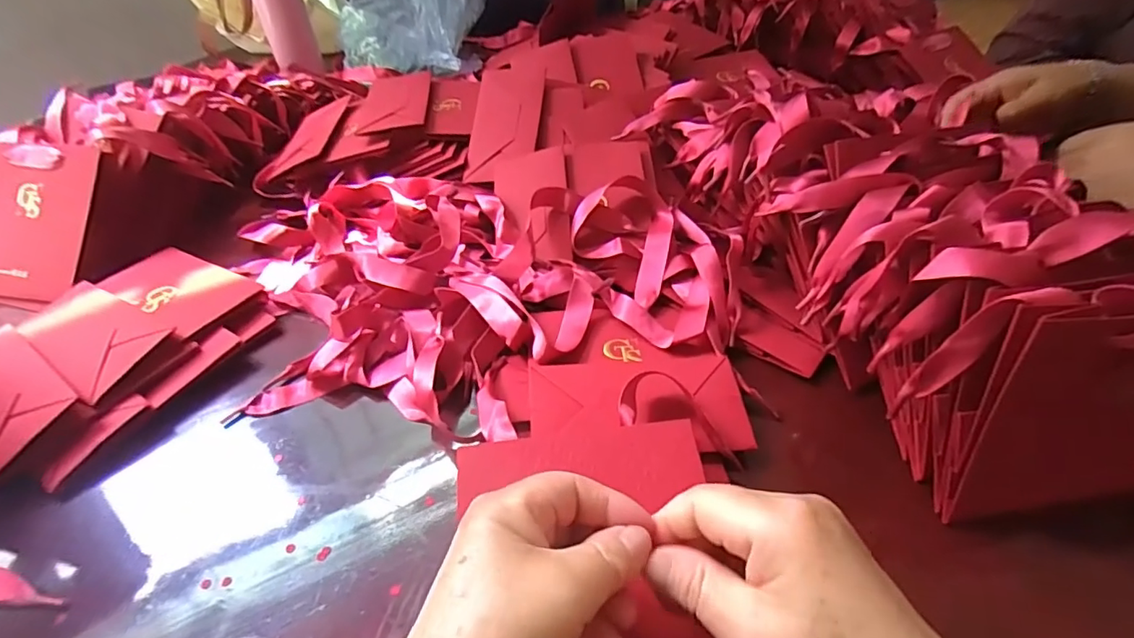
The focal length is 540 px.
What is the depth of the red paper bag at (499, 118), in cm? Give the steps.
Edges: (511, 67), (492, 179)
Real size ~ 11.5 cm
Apparent size = sqrt((511 - 492)**2 + (179 - 67)**2) = 114 px
Distance from the camera = focal length * real size / apparent size = 540 * 11.5 / 114 = 54.5 cm
